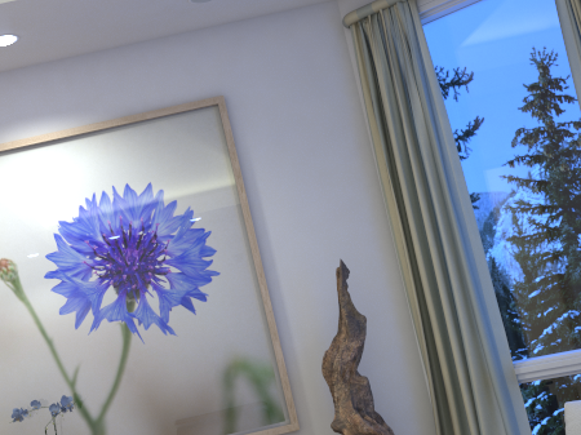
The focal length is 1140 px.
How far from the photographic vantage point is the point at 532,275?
4656 millimetres

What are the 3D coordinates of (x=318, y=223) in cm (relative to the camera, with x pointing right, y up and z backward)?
(12, -3, -493)

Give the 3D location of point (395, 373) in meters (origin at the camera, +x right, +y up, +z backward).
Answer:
(0.45, -0.67, -4.88)

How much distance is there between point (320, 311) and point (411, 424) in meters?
0.61

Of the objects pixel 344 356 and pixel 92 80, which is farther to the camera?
pixel 92 80

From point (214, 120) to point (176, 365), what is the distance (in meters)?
1.06

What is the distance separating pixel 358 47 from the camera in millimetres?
4953

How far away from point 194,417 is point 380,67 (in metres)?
1.66

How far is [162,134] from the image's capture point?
491 centimetres

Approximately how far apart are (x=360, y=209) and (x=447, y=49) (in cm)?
75

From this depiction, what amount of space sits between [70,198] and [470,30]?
5.88 feet

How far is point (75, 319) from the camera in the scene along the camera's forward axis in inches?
188

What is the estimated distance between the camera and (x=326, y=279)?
4.90 m

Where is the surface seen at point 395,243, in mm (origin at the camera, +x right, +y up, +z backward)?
(445, -113, -4901)

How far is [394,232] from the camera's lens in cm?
490

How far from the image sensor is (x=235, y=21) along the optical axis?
5007 millimetres

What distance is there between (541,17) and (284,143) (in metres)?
1.16

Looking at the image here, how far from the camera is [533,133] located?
463cm

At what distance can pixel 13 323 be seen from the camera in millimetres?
4752

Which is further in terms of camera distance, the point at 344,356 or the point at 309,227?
the point at 309,227
